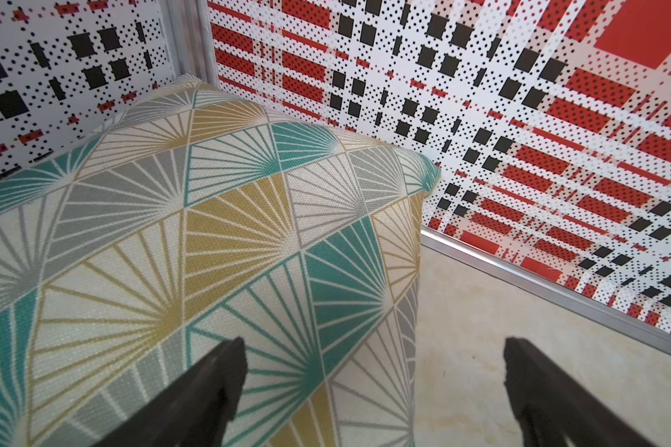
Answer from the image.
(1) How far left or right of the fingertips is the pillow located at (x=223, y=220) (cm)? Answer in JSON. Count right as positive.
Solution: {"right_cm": -10.2}
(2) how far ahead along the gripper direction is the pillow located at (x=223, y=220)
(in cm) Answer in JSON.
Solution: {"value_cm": 10.1}
